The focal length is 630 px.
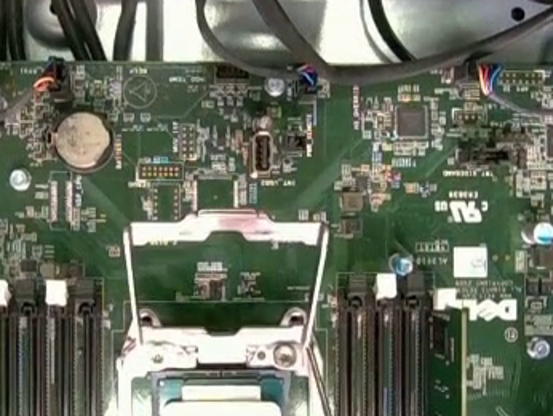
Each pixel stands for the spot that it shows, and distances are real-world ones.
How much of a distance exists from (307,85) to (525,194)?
9.5 cm

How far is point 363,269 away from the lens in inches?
9.48

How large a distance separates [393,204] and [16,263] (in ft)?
0.47

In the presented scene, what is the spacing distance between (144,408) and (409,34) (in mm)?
178

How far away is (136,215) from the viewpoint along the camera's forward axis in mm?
232

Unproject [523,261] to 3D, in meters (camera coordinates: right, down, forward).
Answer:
(0.093, 0.020, 0.248)

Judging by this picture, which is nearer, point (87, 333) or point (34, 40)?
point (87, 333)

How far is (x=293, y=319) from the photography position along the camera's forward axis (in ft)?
0.78

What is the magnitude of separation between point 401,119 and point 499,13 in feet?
0.21

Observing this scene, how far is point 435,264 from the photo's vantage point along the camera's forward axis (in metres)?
0.24

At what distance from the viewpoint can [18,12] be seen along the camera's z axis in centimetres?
24.3

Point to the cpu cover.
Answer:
(229,226)

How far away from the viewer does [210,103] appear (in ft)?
0.77

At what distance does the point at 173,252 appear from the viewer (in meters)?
0.23

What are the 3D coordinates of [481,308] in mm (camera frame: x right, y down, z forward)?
(77, 38, 246)

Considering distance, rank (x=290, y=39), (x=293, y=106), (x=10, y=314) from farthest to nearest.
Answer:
(x=293, y=106), (x=10, y=314), (x=290, y=39)

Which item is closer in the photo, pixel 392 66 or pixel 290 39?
pixel 290 39

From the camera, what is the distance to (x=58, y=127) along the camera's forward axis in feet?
0.73
